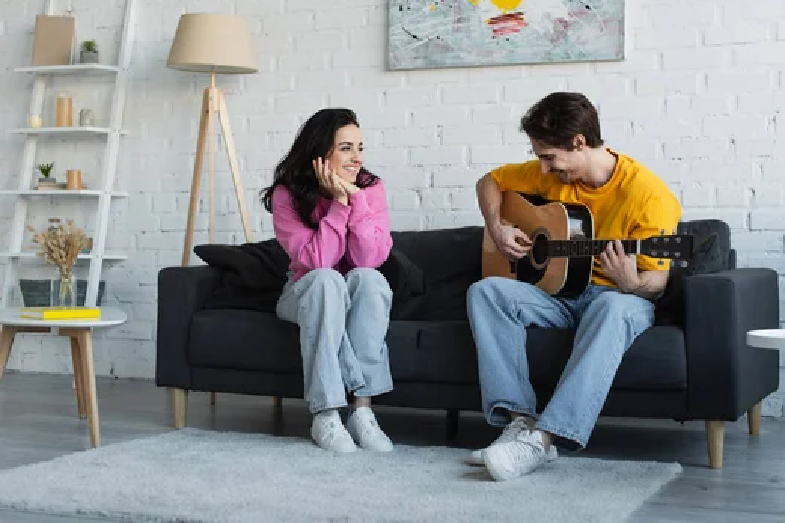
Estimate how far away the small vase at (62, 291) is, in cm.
363.5
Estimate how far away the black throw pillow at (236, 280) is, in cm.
380.7
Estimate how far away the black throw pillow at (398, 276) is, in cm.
363.7
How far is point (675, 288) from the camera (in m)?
3.293
